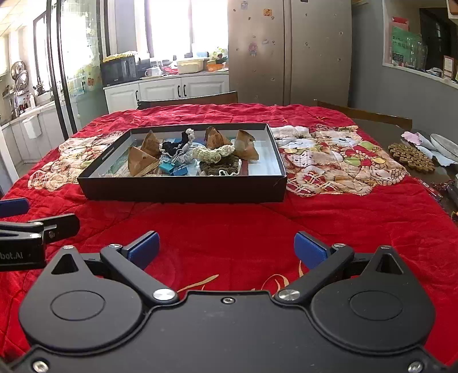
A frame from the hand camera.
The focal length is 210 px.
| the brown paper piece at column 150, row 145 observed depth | 38.4 cm |
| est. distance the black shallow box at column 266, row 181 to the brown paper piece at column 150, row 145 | 23.8 cm |
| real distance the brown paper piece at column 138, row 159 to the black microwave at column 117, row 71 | 203.9 cm |
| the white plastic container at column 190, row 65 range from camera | 179.0 cm |
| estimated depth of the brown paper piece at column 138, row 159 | 33.7 cm |
